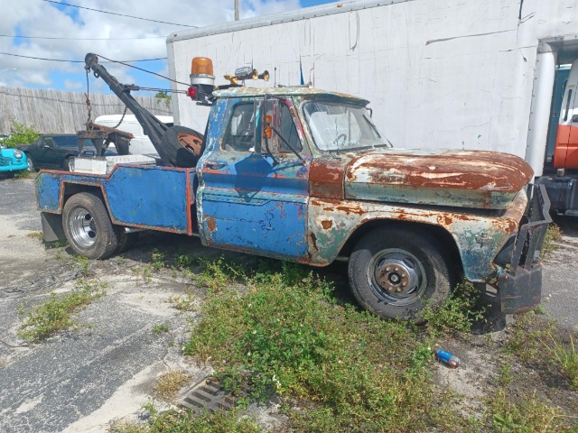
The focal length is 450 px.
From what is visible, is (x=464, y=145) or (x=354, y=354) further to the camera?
(x=464, y=145)

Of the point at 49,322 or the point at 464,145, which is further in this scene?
the point at 464,145

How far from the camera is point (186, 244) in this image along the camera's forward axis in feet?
20.7

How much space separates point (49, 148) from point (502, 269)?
1427 centimetres

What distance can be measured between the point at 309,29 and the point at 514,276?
5.36 meters

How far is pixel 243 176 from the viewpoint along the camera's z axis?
4309 millimetres

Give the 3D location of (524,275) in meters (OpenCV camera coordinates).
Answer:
(1.76, 0.44, 3.34)

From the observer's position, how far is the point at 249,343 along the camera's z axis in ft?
11.0

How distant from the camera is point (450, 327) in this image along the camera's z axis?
371cm

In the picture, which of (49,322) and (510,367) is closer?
(510,367)

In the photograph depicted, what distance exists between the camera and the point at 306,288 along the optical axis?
4277 millimetres

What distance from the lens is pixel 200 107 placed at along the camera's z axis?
838 cm

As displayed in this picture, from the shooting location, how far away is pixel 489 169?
3.39 m

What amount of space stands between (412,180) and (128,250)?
4.21m

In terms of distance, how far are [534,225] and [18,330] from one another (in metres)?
4.39

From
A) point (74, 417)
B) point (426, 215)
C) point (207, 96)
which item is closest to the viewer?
point (74, 417)

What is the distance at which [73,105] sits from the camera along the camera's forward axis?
19.9 meters

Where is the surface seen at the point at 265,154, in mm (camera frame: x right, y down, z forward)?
(-209, -560, 4043)

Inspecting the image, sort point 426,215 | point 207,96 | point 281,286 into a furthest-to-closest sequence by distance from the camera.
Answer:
point 207,96 > point 281,286 > point 426,215

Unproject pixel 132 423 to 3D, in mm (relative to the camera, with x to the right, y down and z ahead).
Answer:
(-962, 1273, 2742)

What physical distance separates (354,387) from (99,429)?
62.2 inches

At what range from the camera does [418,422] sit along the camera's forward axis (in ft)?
8.70

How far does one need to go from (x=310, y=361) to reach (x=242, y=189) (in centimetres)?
188
